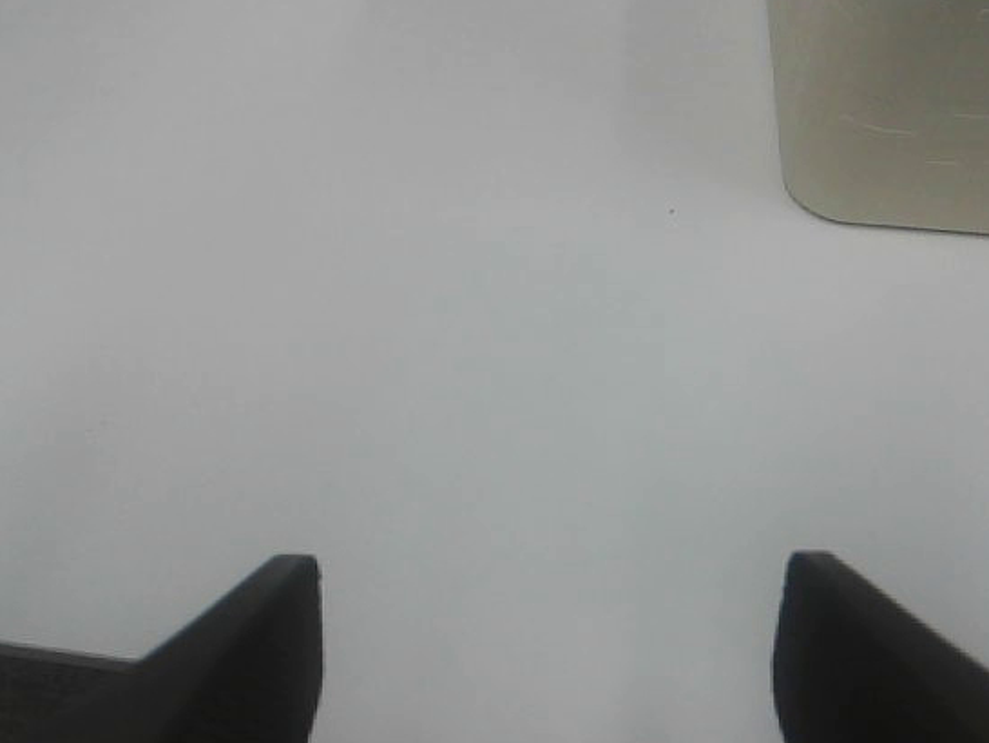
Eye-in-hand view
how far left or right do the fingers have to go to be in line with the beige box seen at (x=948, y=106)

Maybe 17.9 cm right.

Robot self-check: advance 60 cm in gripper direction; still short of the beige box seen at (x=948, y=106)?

no

